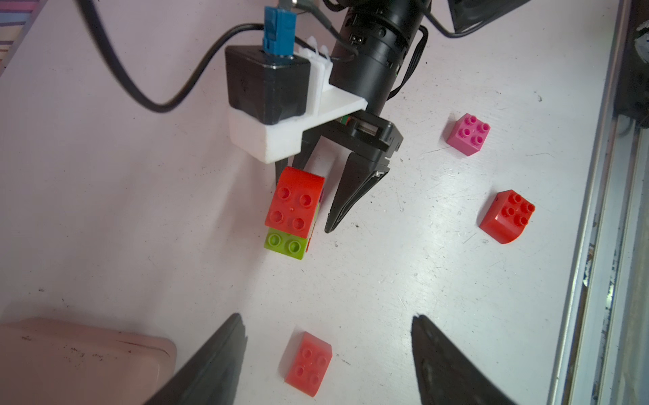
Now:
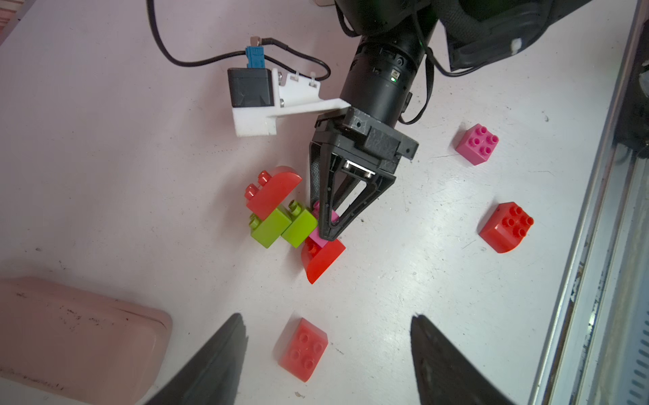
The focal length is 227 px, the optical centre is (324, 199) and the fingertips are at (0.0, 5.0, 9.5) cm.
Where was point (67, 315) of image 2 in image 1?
[71, 353]
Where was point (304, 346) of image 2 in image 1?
[308, 361]
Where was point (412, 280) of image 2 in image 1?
[414, 282]
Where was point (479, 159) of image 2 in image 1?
[472, 149]
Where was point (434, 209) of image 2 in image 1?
[430, 205]
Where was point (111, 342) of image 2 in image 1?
[116, 376]
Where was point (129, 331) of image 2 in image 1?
[132, 364]
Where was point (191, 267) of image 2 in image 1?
[190, 292]
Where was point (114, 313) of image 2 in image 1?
[117, 347]
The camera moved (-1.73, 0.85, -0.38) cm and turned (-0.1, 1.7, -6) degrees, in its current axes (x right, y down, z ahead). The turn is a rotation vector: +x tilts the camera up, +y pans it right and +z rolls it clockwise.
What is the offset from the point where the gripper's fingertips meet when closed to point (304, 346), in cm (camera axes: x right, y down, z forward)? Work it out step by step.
Match in image 1: (308, 361)
Lens distortion: small, but non-square pixels can throw off triangulation
Depth by eye ≈ 22.3 cm
Right of the camera ≈ -2.0 cm
Down from the camera ≈ 13.5 cm
From the fingertips = (right, down, depth) - fingertips = (-2.0, 13.5, 22.3) - (0.0, 5.0, 9.5) = (-2.0, 8.5, 12.8) cm
Between the fingers? no
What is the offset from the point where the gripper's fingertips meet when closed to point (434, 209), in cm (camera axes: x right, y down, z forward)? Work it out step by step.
Match in image 1: (430, 205)
Lens distortion: small
With the camera's turn undone = (430, 205) rotated by (0.1, -1.7, 6) degrees = (421, 215)
Parallax in x = 421 - 434 = -13 px
Pixels from centre = 421 - 324 = 97 px
Depth = (focal length * move right - pixels from centre * move ahead) / parallax = (227 * (-1.73) - 97 * (-0.38)) / (-13) = (-392.71 - (-36.86)) / (-13) = -355.85 / (-13) = 27.4 cm
Right of the camera = (x - centre x) * depth / focal length = (434 - 324) * 27.4 / 227 = 13.3 cm
Down from the camera = (y - centre y) * depth / focal length = (209 - 199) * 27.4 / 227 = 1.2 cm
From the fingertips = (right, down, depth) - fingertips = (13.3, 1.2, 27.4) - (0.0, 5.0, 9.5) = (13.3, -3.8, 17.9) cm
Between the fingers? no
